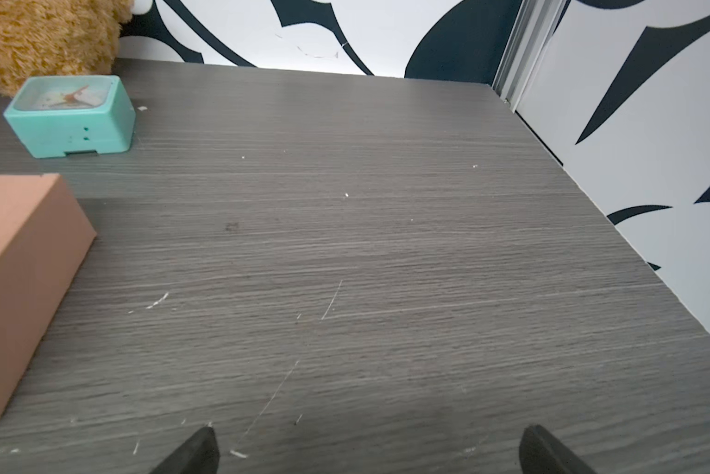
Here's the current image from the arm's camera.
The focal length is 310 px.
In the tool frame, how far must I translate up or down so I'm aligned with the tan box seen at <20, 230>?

3.9 cm up

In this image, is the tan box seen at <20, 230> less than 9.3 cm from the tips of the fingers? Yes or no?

no

